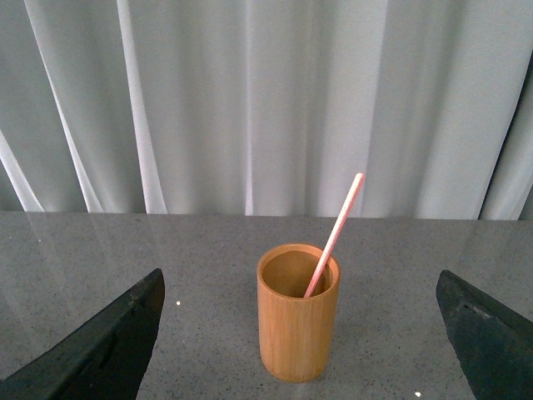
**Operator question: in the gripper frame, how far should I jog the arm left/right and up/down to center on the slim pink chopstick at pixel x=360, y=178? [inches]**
Right: 3.1 in, down: 2.5 in.

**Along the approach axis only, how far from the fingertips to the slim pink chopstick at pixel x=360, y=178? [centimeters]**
About 20.3 cm.

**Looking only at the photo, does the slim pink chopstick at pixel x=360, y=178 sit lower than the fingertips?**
No.

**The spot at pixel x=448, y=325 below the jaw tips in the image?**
Yes.

